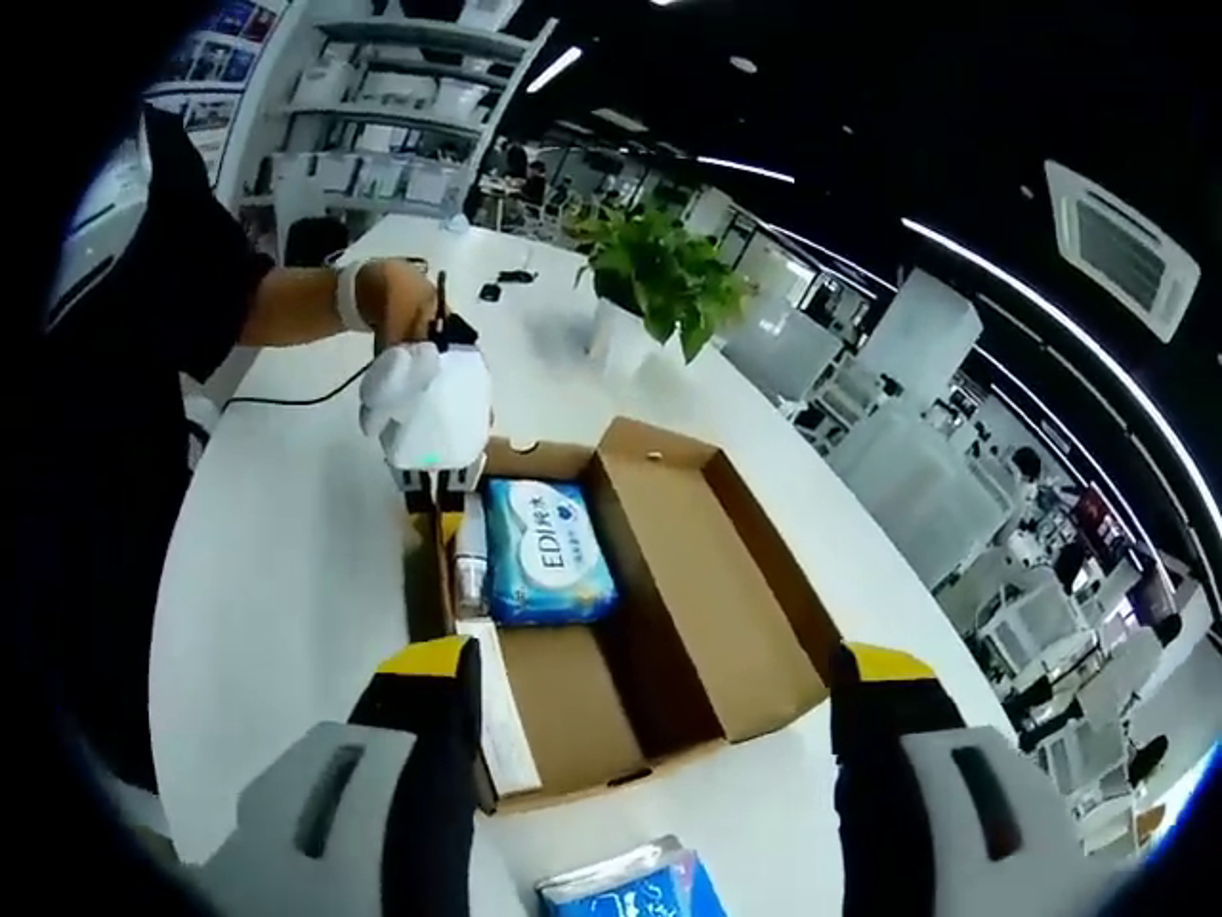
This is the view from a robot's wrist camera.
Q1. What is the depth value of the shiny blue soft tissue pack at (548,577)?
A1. 0.295 meters

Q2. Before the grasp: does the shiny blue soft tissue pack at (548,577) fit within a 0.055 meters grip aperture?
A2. no

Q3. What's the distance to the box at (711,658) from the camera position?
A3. 0.271 meters

